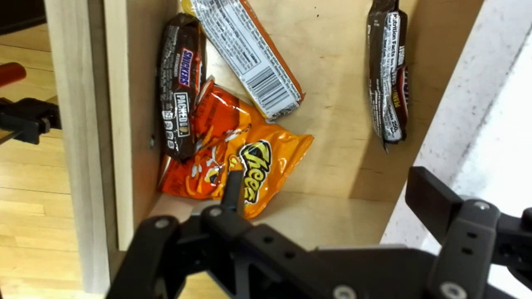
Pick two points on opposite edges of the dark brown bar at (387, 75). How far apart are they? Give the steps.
Actual span ≈ 3.3 cm
Endpoints: (368, 76), (407, 75)
Span in the image = sqrt((407 - 368)^2 + (76 - 75)^2) = 39 px
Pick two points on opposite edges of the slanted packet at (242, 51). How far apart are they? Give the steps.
Actual span ≈ 4.0 cm
Endpoints: (227, 63), (267, 33)
Span in the image = sqrt((267 - 227)^2 + (63 - 33)^2) = 50 px
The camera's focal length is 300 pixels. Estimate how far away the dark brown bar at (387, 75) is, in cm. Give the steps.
Depth = focal length * actual span / span in the image = 300 * 3.3 / 39 = 25.4 cm
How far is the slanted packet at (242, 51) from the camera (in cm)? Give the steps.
Depth = focal length * actual span / span in the image = 300 * 4.0 / 50 = 24.0 cm
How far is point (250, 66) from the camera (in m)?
0.25
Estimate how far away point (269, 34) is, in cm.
25.8
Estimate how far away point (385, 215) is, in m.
0.32
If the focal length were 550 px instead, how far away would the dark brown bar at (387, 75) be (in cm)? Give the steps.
Depth = focal length * actual span / span in the image = 550 * 3.3 / 39 = 46.5 cm
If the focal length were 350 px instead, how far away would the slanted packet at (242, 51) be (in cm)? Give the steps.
Depth = focal length * actual span / span in the image = 350 * 4.0 / 50 = 28.0 cm
